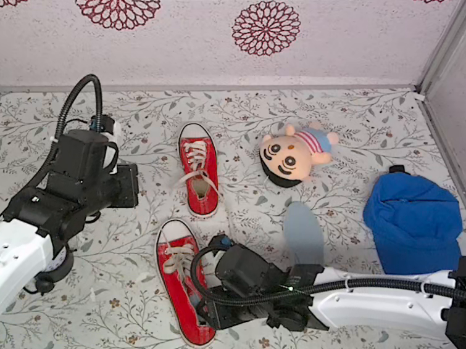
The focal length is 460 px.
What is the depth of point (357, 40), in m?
1.180
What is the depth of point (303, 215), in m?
0.997
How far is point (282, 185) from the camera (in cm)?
102.6
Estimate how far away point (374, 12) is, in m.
1.110
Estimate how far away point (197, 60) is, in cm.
121.9
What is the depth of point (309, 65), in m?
1.243
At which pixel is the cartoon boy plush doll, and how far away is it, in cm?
(287, 158), 99.0 cm
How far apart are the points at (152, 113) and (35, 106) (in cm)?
30.6
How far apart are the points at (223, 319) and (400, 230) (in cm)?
43.6
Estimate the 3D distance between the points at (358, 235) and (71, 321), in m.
0.601
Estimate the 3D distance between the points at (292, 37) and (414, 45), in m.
0.316
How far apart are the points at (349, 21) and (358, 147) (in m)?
0.311
